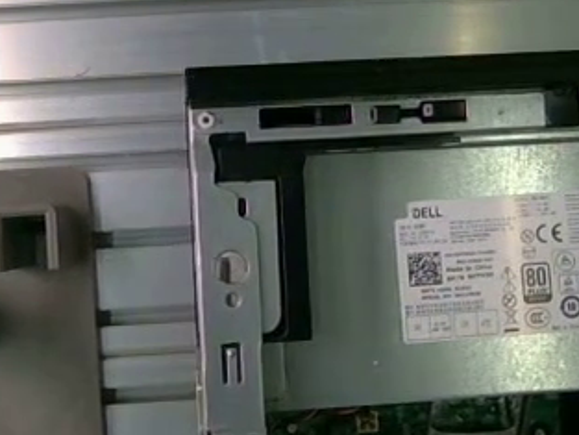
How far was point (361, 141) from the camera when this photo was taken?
8.60 inches

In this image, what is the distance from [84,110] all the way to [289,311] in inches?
8.20

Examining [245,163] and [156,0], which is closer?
[245,163]

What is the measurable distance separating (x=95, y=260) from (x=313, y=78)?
19.9 cm

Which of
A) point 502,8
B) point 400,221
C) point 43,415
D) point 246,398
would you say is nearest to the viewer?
point 246,398

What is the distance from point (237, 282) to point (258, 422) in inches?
1.55

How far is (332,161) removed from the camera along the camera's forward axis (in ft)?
0.73

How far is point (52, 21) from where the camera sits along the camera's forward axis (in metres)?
0.37

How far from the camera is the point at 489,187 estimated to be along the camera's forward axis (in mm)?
229

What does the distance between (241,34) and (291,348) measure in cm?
21.0

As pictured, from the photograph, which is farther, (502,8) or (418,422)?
(502,8)

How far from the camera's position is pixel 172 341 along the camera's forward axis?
0.37m

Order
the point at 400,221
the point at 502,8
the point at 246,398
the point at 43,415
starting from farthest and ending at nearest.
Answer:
1. the point at 502,8
2. the point at 43,415
3. the point at 400,221
4. the point at 246,398

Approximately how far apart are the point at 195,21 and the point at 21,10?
9.1 centimetres

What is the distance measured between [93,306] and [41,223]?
0.167 ft

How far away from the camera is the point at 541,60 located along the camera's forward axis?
220 millimetres

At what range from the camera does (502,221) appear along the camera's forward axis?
23.0 cm

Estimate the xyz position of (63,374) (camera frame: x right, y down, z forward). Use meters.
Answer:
(-0.114, 0.079, 0.362)

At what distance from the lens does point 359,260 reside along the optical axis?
0.22 m

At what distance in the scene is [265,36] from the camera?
1.250ft

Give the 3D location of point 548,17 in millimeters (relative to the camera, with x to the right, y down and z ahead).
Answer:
(137, -107, 401)

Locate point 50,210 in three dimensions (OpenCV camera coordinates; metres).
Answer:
(-0.108, -0.003, 0.322)

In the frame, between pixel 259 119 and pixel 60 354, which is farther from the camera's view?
pixel 60 354
